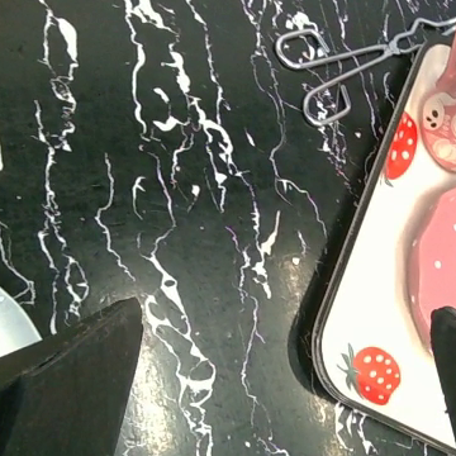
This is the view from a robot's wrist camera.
(1) Which side of the jaws is the strawberry tray located at (373, 359) on in the picture, left or right?
1. left
2. right
Solution: 2
(2) To back the gripper away from the metal scissors along the image's horizontal axis, should it move left or right?
1. left
2. right
Solution: 1
(3) If the strawberry tray located at (373, 359) is your reference, is the metal scissors up or down in this image?
1. down
2. up
Solution: 2
